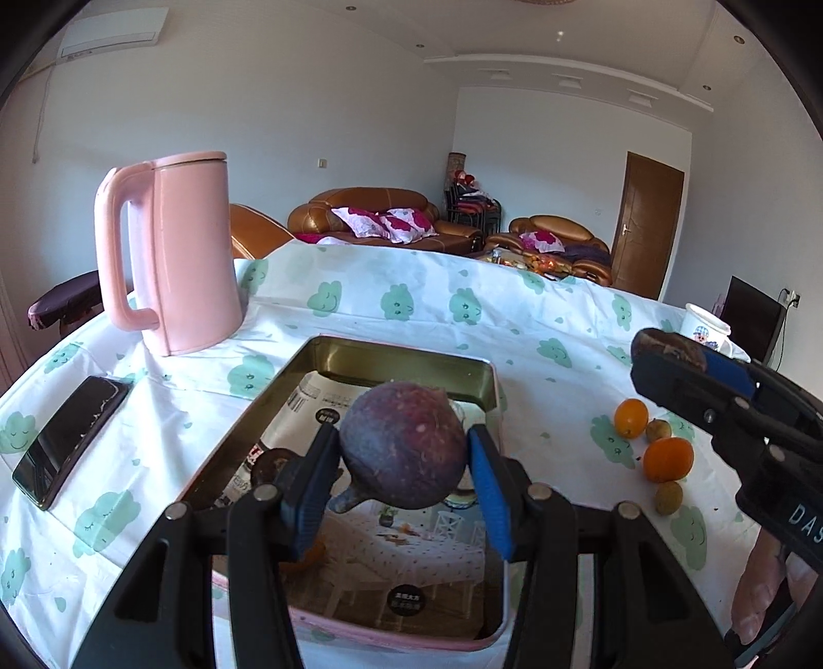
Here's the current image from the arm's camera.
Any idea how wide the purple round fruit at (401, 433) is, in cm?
The purple round fruit at (401, 433): about 4.3 cm.
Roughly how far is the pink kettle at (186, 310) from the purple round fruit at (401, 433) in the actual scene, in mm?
roughly 299 mm
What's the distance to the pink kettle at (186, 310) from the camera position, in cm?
27.6 cm or so.
